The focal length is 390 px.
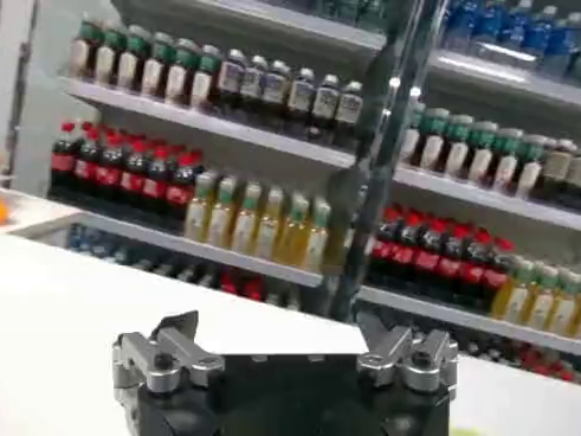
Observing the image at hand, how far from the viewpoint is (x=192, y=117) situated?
1.084 metres

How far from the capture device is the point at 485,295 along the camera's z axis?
3.983 ft

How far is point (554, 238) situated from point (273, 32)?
126.0 cm

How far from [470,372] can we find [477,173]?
2.427 ft

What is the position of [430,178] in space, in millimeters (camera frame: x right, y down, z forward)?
(390, -112, 1140)

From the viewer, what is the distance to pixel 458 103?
138.9 cm

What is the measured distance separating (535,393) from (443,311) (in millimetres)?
574

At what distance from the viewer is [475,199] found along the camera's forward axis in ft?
3.819

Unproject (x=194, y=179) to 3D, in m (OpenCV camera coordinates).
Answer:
(-0.284, -0.113, 1.132)

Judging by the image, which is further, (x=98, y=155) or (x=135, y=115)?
(x=135, y=115)

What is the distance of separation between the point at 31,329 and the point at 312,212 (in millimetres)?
879

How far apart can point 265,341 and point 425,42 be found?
875mm

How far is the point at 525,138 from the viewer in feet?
3.940

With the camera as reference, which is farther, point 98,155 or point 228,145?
point 228,145

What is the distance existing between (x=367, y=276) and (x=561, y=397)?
598mm

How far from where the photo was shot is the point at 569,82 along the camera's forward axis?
1225 millimetres

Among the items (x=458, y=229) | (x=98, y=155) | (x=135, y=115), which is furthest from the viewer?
(x=135, y=115)

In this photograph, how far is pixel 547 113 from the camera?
4.407ft

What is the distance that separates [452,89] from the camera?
1.320m

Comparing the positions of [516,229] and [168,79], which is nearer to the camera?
[168,79]

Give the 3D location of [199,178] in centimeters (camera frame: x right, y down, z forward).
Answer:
(-26.6, -11.5, 111.6)

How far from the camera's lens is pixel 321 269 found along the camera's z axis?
115.3 centimetres

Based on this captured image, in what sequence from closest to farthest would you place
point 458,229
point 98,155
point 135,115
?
point 98,155 → point 458,229 → point 135,115
